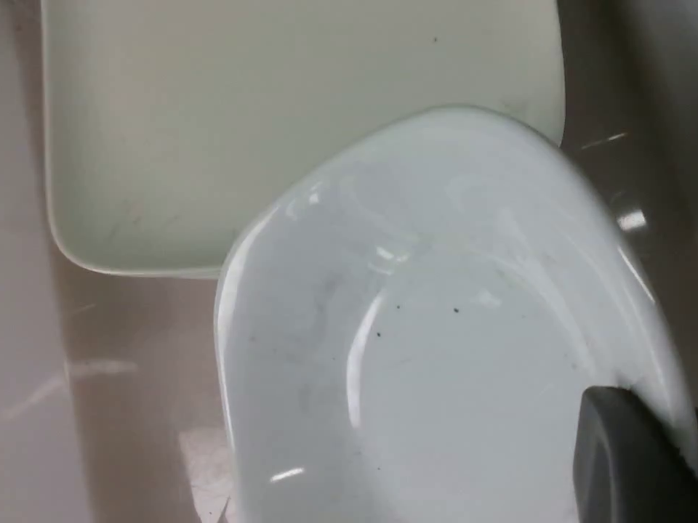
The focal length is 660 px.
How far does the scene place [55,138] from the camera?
0.320 m

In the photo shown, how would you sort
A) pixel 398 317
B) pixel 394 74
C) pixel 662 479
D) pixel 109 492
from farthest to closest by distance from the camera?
pixel 109 492 → pixel 394 74 → pixel 398 317 → pixel 662 479

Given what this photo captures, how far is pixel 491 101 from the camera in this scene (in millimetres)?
272

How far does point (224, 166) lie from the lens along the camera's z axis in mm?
311

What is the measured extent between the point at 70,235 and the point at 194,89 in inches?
3.49

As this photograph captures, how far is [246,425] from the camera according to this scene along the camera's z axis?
16.2 cm

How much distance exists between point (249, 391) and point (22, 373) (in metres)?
0.279

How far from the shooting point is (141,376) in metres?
0.374

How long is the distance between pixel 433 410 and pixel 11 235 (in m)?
0.315

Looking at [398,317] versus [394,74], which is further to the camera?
[394,74]

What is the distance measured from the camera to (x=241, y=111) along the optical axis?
0.313 metres

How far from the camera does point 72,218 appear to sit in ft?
1.015

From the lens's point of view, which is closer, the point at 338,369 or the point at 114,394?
the point at 338,369

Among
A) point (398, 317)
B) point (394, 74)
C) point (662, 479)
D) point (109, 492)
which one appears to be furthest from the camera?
point (109, 492)

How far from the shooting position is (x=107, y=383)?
37.9cm

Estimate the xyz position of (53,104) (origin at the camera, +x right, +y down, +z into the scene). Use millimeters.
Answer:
(-140, -74, 324)

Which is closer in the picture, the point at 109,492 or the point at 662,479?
the point at 662,479

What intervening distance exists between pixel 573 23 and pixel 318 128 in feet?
0.489

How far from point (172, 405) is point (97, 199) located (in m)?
0.120

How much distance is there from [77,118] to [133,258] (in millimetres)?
80

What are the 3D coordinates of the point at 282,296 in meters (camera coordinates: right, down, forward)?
(-0.016, 0.009, 0.161)

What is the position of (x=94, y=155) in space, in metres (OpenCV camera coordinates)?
(-0.121, -0.050, 0.324)

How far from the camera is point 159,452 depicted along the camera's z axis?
362 millimetres
